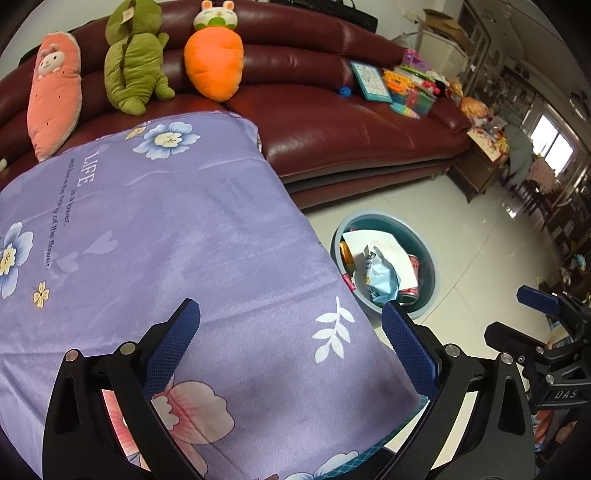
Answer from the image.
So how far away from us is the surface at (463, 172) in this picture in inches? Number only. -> 55.9
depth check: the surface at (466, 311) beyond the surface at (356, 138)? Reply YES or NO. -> YES
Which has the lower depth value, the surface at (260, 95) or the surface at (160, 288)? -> surface at (160, 288)
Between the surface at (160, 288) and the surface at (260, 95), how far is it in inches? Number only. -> 32.4
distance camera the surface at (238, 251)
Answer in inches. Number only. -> 10.4
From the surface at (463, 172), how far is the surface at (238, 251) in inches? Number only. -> 78.5
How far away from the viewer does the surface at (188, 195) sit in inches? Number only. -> 11.8
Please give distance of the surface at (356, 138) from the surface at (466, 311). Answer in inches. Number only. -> 38.9
